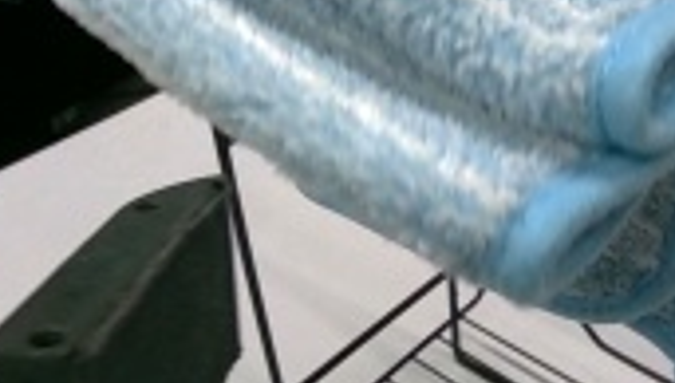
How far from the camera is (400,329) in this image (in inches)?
18.50

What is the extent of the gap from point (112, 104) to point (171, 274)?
183.4cm

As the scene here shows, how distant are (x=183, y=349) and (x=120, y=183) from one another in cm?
54.9

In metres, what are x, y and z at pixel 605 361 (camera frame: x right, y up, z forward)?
(0.139, -0.088, 0.430)

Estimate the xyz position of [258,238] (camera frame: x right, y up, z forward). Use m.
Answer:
(-0.047, -0.029, 0.548)

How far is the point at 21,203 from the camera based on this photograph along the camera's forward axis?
0.609 meters

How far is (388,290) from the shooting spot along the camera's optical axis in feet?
1.625

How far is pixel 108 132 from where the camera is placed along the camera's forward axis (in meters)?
0.671

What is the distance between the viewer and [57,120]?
1.776m

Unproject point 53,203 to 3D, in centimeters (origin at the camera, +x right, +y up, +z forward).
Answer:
(-18.6, -0.7, 60.5)

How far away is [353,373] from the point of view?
0.449 m

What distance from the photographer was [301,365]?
0.460m

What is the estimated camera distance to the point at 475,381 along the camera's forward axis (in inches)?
17.09

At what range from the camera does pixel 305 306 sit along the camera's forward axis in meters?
0.495

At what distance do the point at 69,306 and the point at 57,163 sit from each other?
59.6 cm
